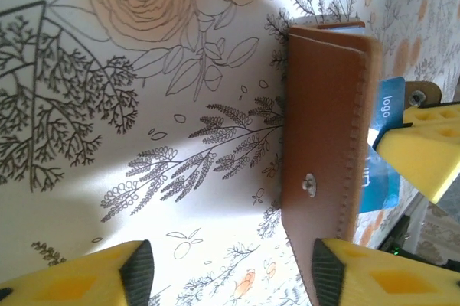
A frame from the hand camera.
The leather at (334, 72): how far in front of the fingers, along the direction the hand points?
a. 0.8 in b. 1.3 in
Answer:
b
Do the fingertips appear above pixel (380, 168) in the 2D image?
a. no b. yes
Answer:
a
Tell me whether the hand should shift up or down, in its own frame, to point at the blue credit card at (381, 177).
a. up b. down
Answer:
b
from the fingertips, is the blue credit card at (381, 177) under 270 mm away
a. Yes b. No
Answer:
a
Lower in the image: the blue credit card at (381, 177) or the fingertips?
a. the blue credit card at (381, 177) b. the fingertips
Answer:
b
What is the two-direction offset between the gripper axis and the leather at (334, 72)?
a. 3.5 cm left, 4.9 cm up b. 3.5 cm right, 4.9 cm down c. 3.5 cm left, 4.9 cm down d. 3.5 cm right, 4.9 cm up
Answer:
d
